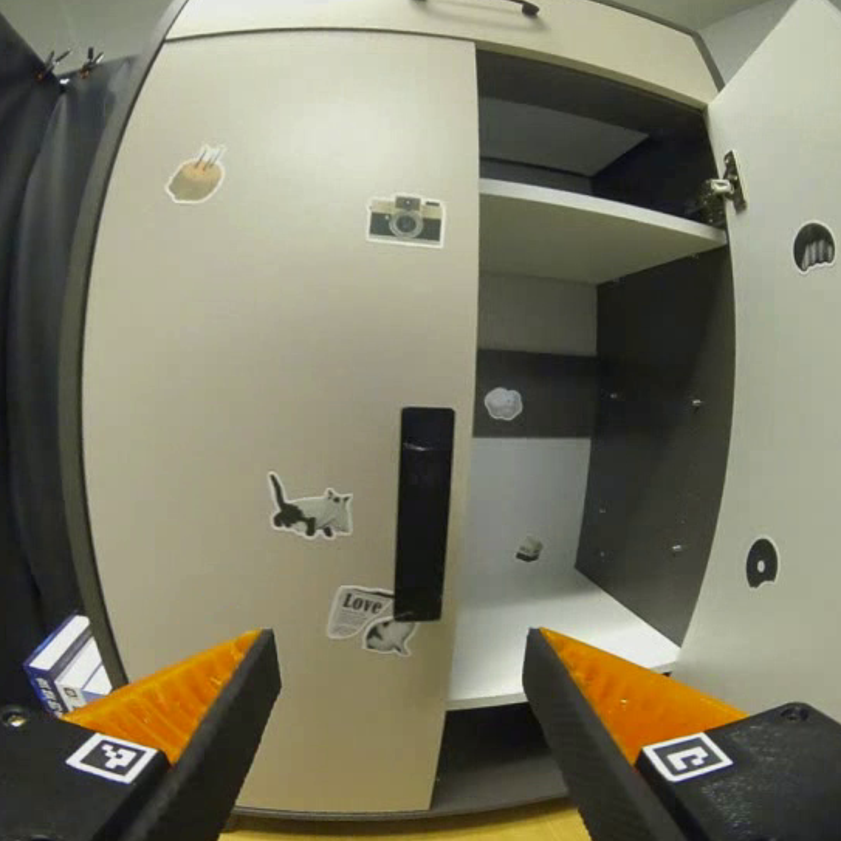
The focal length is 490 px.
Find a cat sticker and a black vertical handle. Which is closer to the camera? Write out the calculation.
Cat sticker: at (316, 516), depth ≈ 30.0 cm
Black vertical handle: at (426, 423), depth ≈ 26.5 cm
Compare the depths: 26.5 < 30.0
Closer to the camera: black vertical handle
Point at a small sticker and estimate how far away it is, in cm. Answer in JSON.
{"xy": [199, 175], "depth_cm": 26.8}
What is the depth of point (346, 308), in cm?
28.9
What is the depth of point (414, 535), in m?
0.271
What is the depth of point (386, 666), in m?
0.320
